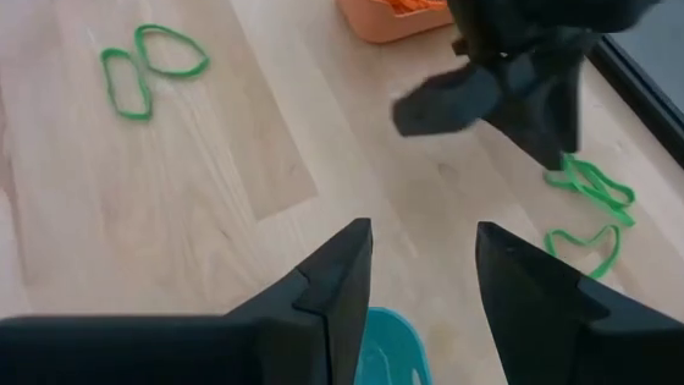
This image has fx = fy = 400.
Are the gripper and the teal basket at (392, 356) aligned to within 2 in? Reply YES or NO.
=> NO
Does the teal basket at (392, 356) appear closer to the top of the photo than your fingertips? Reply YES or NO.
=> NO
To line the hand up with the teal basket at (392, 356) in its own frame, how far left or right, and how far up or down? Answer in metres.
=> left: 0.01 m, down: 0.13 m
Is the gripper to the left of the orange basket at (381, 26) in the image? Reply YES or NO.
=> NO
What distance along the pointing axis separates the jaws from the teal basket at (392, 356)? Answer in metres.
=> about 0.08 m
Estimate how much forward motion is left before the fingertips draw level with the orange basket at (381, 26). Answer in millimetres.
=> about 267 mm
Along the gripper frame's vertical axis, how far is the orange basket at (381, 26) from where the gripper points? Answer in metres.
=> up: 0.05 m
